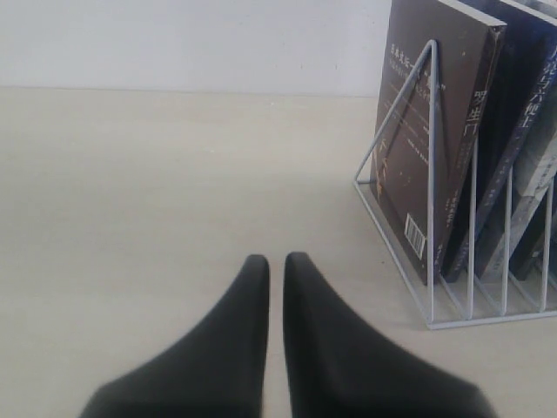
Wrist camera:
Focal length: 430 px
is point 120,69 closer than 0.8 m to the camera Yes
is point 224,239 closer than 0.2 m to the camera No
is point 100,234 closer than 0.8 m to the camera Yes
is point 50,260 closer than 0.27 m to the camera No
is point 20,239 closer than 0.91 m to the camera Yes
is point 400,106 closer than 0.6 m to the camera Yes
